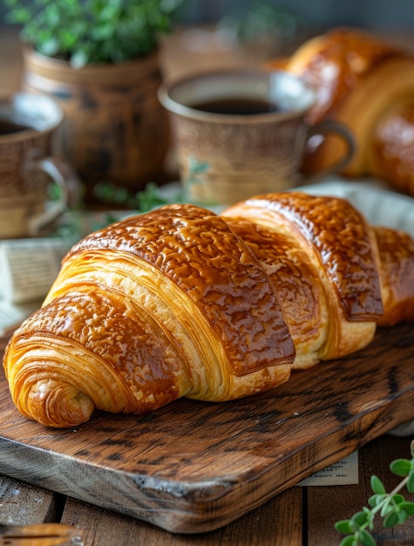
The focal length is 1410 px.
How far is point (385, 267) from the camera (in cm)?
69.7
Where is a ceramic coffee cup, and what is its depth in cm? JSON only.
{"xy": [242, 133], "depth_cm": 80.9}
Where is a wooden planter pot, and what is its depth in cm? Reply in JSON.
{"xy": [105, 117], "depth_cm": 85.0}
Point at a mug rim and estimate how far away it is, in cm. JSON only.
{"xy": [233, 74], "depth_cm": 86.5}
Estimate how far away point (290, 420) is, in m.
0.64
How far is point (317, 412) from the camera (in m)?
0.65
